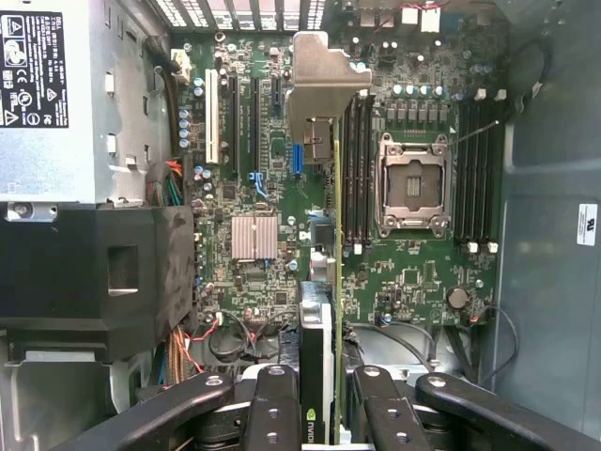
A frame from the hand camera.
depth at the power supply near (56, 103):
0.212 meters
range to the motherboard near (414, 272):
0.378 meters
distance camera to the gpu near (316, 347):
0.123 meters
farther target (the spot at pixel (503, 391), the spot at pixel (105, 319)):
The spot at pixel (503, 391)
extra camera distance the spot at pixel (254, 184) compared to the spot at pixel (568, 318):
0.082 meters
true distance the motherboard near (414, 272) to the spot at pixel (254, 184):
0.185 meters
the spot at pixel (441, 337) distance to camera:
0.402 meters
distance camera to the spot at pixel (423, 332):
0.396 meters
